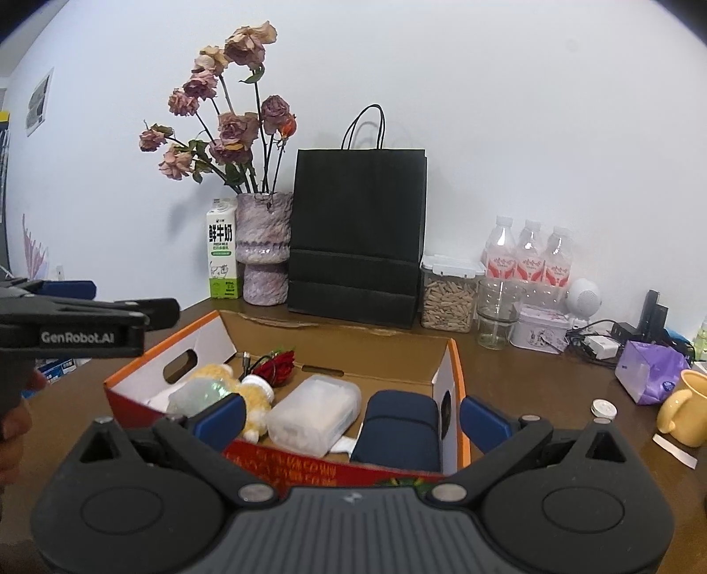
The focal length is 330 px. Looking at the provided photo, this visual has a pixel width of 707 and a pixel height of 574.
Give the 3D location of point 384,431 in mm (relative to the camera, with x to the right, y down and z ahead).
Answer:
(25, 94, 264)

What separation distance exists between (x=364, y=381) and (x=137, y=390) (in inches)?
10.90

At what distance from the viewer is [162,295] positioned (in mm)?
922

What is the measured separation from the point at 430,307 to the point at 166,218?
782mm

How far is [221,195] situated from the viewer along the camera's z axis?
751 mm

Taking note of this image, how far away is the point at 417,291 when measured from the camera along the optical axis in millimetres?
582

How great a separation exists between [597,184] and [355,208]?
518 millimetres

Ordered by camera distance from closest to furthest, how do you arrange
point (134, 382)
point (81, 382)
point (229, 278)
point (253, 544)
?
point (253, 544)
point (134, 382)
point (81, 382)
point (229, 278)

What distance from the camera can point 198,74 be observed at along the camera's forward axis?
407 mm

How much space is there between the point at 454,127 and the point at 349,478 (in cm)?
64.3

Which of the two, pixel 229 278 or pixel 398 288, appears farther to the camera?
pixel 229 278

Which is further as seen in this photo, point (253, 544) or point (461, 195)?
point (461, 195)

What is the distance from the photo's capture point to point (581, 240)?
1.824 feet

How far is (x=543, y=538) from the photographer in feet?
0.125

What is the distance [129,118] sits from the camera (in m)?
0.747

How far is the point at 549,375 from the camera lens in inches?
17.59

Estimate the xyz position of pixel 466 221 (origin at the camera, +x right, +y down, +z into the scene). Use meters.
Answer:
(0.228, -0.197, 0.621)

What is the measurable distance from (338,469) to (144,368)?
0.793ft

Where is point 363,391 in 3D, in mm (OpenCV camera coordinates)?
(11, 90, 399)

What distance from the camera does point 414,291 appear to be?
22.85 inches

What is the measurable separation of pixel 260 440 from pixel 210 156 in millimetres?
624

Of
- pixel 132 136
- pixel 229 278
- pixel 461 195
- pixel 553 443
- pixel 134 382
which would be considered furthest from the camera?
pixel 132 136

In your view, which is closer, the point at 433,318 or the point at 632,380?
the point at 632,380
